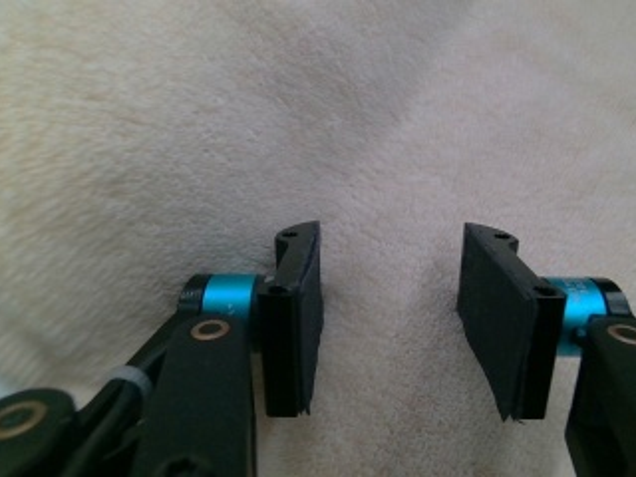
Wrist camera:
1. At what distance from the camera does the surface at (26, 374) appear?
0.093 metres, roughly.
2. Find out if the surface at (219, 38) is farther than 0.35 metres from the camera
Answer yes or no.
no
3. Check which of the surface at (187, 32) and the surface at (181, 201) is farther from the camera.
Probably the surface at (187, 32).
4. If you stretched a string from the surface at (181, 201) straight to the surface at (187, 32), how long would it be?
0.071 metres
